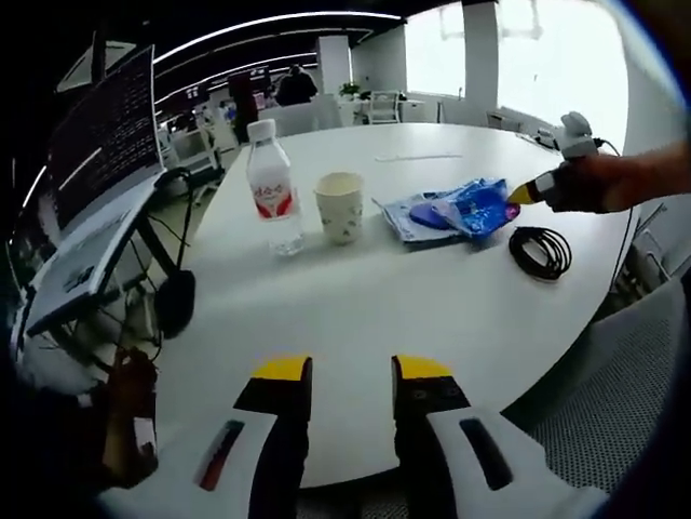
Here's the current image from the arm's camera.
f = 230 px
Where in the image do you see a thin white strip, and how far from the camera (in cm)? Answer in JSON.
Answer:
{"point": [420, 157], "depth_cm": 59}
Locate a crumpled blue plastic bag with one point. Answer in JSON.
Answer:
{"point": [454, 210]}
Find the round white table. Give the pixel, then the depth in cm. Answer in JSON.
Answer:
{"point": [355, 292], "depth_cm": 25}
